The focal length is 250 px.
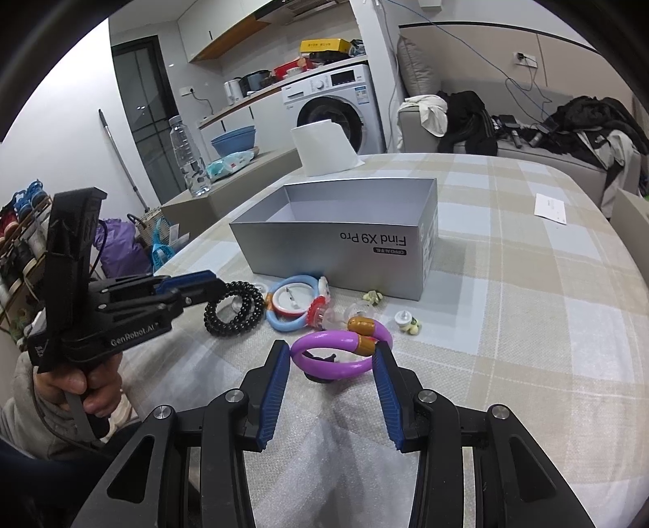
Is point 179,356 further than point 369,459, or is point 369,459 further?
point 179,356

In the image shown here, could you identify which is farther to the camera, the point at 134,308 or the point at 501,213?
the point at 501,213

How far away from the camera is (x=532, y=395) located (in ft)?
0.308

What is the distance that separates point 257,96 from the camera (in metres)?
1.571

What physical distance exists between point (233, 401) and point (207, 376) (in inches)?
5.00

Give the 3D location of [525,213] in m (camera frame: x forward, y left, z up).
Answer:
(0.243, -0.255, 0.071)

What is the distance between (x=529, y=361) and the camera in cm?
11.2

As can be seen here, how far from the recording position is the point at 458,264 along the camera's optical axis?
0.666 feet

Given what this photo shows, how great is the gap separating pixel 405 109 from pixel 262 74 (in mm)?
1296

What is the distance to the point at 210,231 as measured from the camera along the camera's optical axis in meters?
0.441

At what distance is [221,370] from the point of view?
17.3 centimetres

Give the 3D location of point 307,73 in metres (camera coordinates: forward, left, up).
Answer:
(1.267, 0.120, 1.215)

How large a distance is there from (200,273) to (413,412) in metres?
0.202

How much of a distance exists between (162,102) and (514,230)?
105.37 inches

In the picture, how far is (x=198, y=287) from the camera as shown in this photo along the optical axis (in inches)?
7.37

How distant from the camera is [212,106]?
81.70 inches

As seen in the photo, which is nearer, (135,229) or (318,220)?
(318,220)
